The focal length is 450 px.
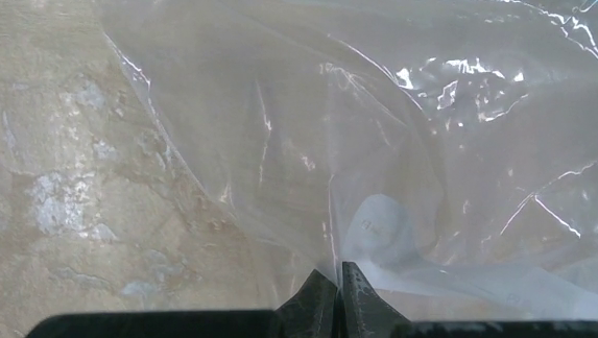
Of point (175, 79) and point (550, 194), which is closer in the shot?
point (175, 79)

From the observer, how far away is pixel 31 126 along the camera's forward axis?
0.179m

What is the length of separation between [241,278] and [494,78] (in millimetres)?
142

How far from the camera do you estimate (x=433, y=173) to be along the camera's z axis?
19.7 centimetres

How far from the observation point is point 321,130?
0.618ft

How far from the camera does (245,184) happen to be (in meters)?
0.191

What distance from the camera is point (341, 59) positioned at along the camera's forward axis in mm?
188

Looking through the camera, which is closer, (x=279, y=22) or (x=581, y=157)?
(x=279, y=22)

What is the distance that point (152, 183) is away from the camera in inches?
7.32

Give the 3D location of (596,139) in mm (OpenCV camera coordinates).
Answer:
(144, -14, 205)

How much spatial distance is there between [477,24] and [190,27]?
0.123 metres

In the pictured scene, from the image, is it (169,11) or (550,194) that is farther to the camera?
(550,194)

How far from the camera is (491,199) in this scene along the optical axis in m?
0.202

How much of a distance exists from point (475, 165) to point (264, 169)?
0.313 ft

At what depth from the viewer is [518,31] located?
0.643 feet

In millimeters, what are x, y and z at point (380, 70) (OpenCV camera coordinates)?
(35, -42, 191)

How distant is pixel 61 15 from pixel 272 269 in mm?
128

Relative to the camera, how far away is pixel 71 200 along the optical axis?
18.3 cm

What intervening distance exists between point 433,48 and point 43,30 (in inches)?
6.08

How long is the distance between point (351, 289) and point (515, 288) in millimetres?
124

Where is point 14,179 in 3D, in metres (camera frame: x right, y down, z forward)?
(-0.106, 0.004, 0.180)
